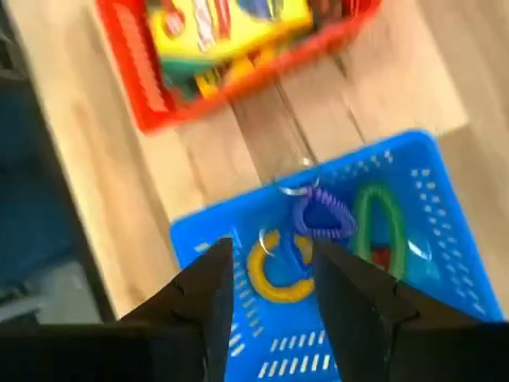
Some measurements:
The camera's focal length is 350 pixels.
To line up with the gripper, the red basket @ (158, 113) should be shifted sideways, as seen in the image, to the right.
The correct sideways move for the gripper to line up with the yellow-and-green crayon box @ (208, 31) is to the left.
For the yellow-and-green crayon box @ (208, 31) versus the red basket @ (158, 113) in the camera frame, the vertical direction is up.
